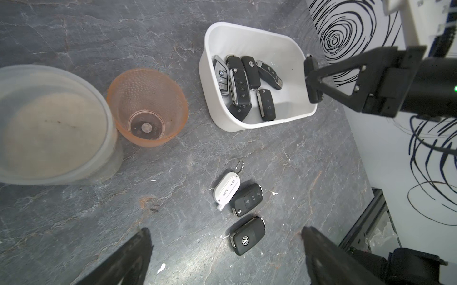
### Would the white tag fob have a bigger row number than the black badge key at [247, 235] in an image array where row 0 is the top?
no

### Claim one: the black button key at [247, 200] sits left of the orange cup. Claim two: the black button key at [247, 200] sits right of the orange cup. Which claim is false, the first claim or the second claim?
the first claim

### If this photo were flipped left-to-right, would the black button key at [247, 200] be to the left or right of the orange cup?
left

